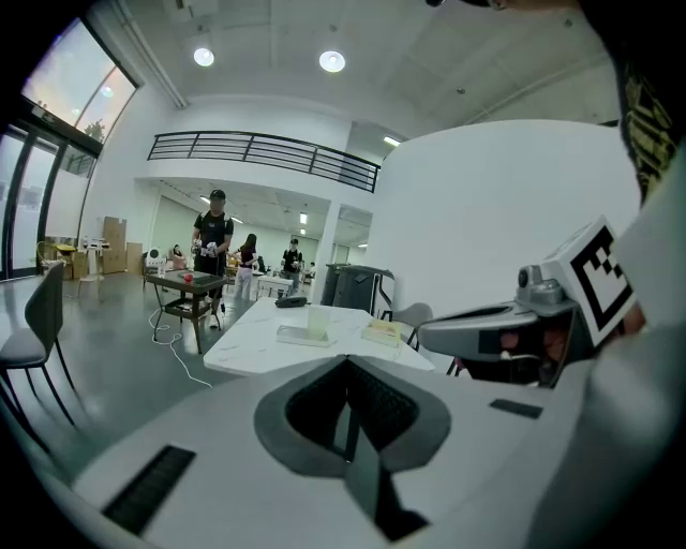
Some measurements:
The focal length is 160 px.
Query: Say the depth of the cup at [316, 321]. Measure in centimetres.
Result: 53.3
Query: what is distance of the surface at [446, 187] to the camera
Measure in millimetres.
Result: 1532
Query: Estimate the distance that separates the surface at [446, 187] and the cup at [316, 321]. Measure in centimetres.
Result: 198.6
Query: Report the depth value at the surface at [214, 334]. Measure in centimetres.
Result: 161.7
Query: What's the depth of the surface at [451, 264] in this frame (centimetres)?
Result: 139.2
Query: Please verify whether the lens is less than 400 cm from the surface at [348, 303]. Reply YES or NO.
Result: YES
